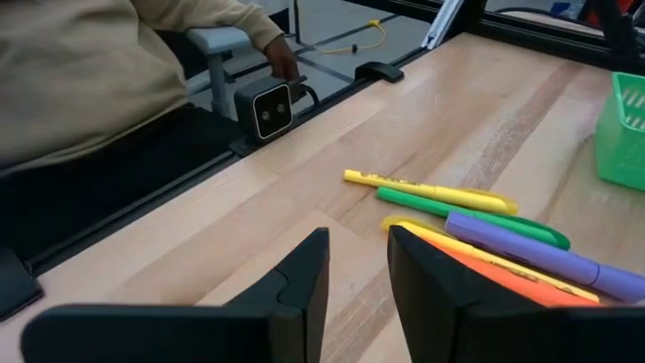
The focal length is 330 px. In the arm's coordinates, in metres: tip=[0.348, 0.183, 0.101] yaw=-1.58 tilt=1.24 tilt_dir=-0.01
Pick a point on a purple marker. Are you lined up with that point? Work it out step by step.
Purple marker: pixel (621, 283)
Where the gripper would land if it went straight down: below the picture
Error right in the picture ≈ 0.173 m
Error up in the picture ≈ 0.042 m
Picture right, in the arm's axes = (cos(yaw), sin(yaw)) = (cos(-1.58), sin(-1.58)) = (-0.009, -1.000)
Picture up, in the arm's axes = (-sin(yaw), cos(yaw)) = (1.000, -0.009)
Move = error right × picture right + error up × picture up = 0.173 × (-0.009, -1.000) + 0.042 × (1.000, -0.009) = (0.040, -0.173) m
Target = tip + move = (0.348, 0.183) + (0.040, -0.173) = (0.388, 0.010) m
Distance to move = √(0.040² + (-0.173)²) = 0.178 m
Lined up (within 0.02 m)? 0.178 ≥ 0.02, so no
